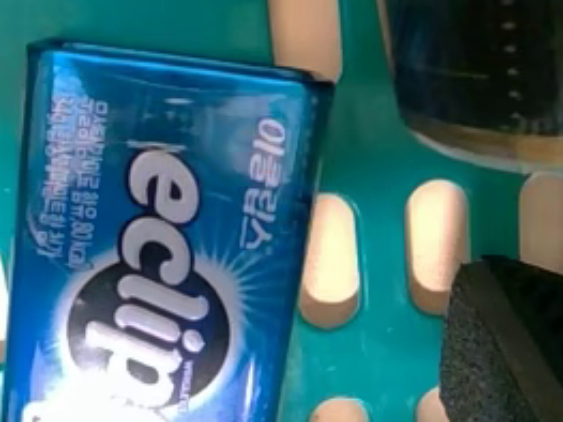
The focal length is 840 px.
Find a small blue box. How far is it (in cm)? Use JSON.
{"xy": [168, 176], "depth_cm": 11.0}
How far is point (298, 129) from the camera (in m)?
0.109
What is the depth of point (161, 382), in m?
0.116
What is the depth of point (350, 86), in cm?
12.6
